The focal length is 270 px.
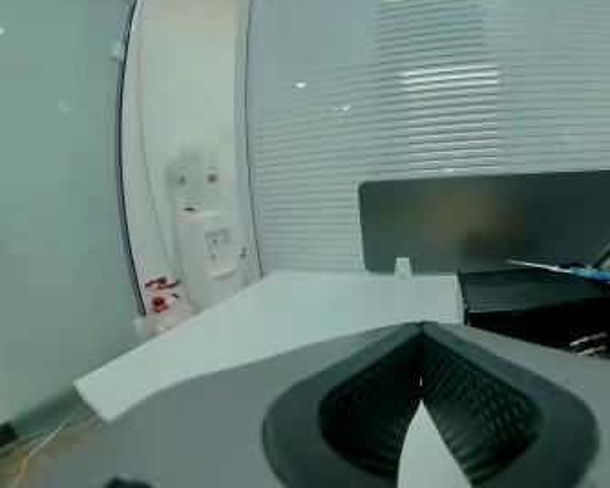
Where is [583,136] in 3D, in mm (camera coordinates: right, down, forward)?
(632, -236, 384)

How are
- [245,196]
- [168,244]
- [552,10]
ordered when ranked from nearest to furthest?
[552,10] < [245,196] < [168,244]

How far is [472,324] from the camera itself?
1.127 ft

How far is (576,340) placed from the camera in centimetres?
27.3

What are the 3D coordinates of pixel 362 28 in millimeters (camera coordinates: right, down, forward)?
(113, -582, 606)

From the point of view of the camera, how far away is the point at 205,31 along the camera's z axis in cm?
190.5

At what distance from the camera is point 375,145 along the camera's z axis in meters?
0.665

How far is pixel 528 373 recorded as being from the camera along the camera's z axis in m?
0.056

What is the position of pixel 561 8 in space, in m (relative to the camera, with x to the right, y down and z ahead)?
(0.581, -0.582, 0.313)

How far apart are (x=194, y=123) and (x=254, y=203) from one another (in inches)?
58.90

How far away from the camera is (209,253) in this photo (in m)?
1.942

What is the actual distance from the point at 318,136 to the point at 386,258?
383mm

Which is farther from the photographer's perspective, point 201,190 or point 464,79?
point 201,190

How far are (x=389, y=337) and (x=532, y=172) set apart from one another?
65.0 centimetres

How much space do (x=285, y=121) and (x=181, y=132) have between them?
1.483 m

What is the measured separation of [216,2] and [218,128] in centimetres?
109.9

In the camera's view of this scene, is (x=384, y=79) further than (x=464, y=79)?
Yes

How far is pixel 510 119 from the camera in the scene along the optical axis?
18.67 inches

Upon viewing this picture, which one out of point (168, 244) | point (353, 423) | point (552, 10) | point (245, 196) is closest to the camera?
point (353, 423)

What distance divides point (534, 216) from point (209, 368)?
27.82 inches

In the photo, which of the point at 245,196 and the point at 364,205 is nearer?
the point at 364,205

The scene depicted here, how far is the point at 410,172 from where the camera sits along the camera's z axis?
63.6cm

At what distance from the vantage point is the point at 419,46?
0.543 metres
